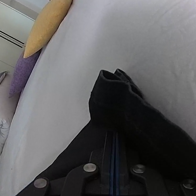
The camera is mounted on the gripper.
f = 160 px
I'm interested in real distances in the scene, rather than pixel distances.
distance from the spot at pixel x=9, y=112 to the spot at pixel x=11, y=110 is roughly 23 mm
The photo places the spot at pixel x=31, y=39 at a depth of 841 mm.
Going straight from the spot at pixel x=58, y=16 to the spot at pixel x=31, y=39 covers 218 mm.
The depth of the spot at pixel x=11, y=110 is 1043 mm.
